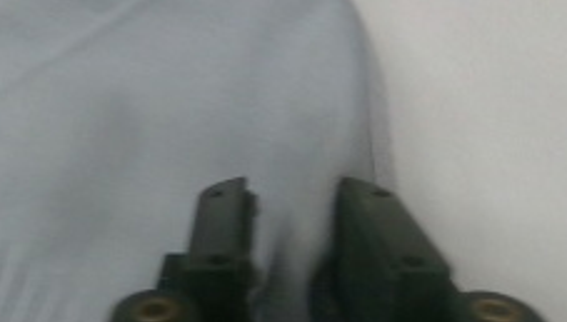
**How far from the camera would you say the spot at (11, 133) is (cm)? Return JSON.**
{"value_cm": 16.9}

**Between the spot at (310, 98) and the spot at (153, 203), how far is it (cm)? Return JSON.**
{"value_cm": 5.6}

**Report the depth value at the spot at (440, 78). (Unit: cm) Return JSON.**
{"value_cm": 18.3}

